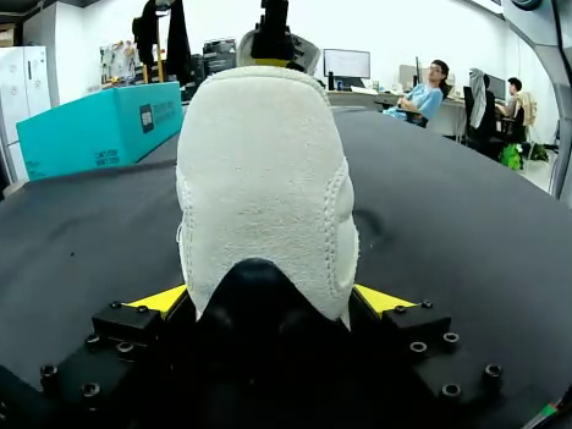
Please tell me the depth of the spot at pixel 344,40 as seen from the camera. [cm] I'd say 263.3 cm.
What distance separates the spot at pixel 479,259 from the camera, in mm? The spot at pixel 479,259 sits about 157 mm away.
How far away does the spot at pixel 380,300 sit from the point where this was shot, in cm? It's about 8.9 cm away.
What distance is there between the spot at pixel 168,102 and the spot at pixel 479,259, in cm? It's about 65.7 cm.
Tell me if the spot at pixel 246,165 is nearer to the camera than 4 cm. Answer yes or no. no
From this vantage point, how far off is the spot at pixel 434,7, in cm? 234.4 cm, roughly.
